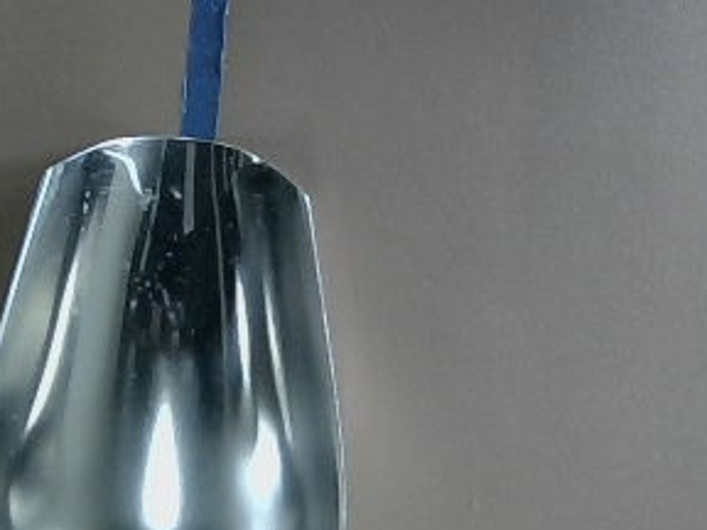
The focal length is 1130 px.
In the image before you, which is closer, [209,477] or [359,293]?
[209,477]

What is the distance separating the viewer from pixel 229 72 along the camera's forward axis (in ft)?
1.034

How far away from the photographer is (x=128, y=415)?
0.294 m

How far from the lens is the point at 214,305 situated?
30.2 cm

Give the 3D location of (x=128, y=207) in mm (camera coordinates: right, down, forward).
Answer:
(-60, -16, 302)

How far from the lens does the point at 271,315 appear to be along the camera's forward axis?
0.998 feet

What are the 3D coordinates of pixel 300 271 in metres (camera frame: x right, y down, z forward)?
(-0.014, 0.002, 0.309)

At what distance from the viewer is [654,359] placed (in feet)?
1.090

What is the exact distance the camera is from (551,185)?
0.326 meters

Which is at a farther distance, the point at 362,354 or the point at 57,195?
the point at 362,354

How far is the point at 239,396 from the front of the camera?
299 mm

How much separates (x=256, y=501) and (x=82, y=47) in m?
0.133

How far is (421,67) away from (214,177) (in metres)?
0.066

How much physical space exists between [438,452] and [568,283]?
61mm

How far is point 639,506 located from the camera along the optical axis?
0.335 meters

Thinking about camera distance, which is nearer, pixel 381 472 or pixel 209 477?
pixel 209 477

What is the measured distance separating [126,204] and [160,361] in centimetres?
4.3

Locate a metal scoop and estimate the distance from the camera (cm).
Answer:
[150, 440], 29.4 cm
